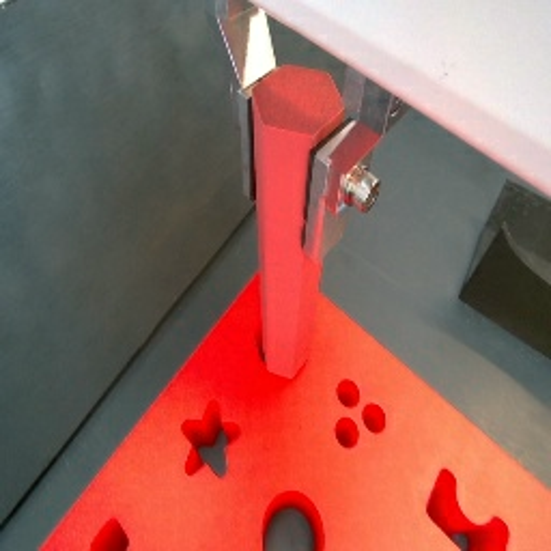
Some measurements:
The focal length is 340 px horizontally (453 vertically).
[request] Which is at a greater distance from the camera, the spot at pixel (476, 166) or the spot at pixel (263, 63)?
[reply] The spot at pixel (476, 166)
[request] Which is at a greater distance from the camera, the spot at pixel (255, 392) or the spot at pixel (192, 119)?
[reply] The spot at pixel (192, 119)
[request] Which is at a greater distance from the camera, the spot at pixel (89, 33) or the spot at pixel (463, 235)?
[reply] The spot at pixel (463, 235)
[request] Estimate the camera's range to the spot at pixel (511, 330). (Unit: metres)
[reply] 0.298 m
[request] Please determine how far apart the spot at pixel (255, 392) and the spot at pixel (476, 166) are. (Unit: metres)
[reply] 0.344 m
